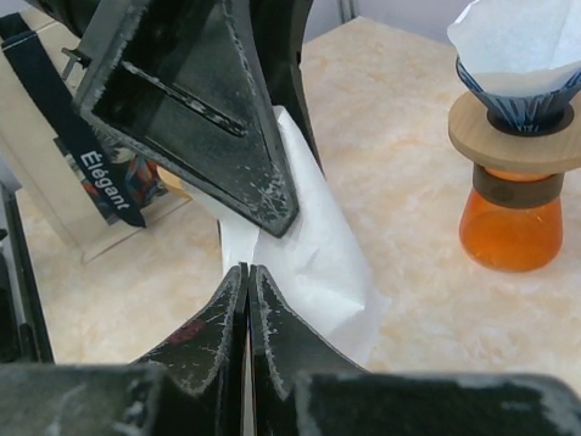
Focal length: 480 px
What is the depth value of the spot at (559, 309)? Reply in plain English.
Around 42 centimetres.
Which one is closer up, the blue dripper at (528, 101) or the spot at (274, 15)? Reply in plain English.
The spot at (274, 15) is in front.
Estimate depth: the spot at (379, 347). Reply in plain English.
About 42 centimetres.
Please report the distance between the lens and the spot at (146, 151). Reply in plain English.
The depth is 16 centimetres.
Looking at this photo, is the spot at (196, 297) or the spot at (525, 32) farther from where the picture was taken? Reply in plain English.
The spot at (196, 297) is the more distant one.
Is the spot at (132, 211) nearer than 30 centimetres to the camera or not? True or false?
False.
